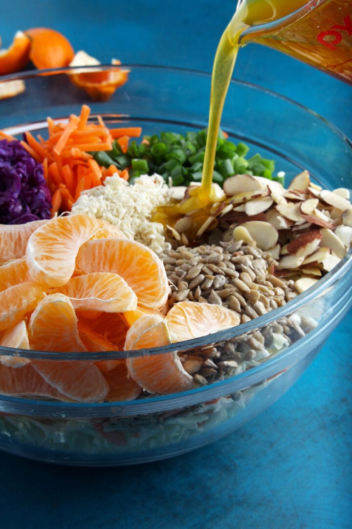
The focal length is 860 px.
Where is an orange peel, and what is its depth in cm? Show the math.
Position in the image: (98, 77)
Opposite edges: (70, 65), (121, 85)
Size in the image = √((121 - 70)² + (85 - 65)²) = 55 px
True size ≈ 4.0 cm
Distance from the camera = focal length · true size / size in the image = 860 · 4.0 / 55 = 62.5 cm
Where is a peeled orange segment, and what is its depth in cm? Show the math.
Position in the image: (127, 268)
Opposite edges: (83, 244), (169, 290)
Size in the image = √((169 - 83)² + (290 - 244)²) = 98 px
True size ≈ 4.8 cm
Distance from the camera = focal length · true size / size in the image = 860 · 4.8 / 98 = 42.1 cm
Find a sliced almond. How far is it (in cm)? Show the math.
Position in the image: (241, 184)
Opposite edges: (223, 186), (262, 183)
Size in the image = √((262 - 223)² + (186 - 183)²) = 39 px
True size ≈ 2.4 cm
Distance from the camera = focal length · true size / size in the image = 860 · 2.4 / 39 = 52.9 cm
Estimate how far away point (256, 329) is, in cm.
39.4
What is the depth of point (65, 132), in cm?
57.3
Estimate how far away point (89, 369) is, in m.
0.381
